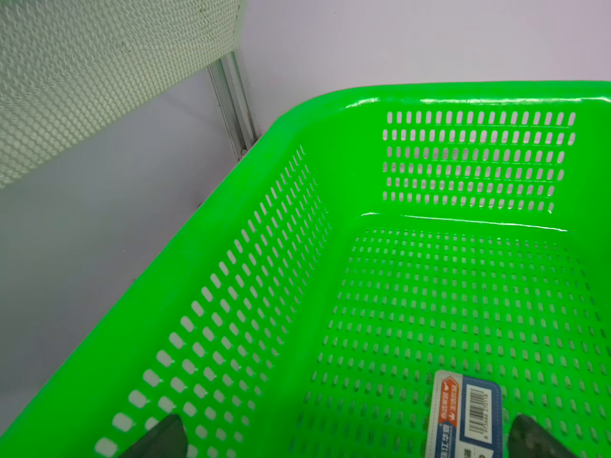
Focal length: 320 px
<question>Would turning the camera to the left make the bright green perforated tray at (553, 239) drift toward the edge of the frame?
1) yes
2) no</question>
<answer>1)</answer>
<question>Does the left side of the frame lie nearer to the bright green perforated tray at (553, 239) than the right side does?
1) yes
2) no</question>
<answer>2)</answer>
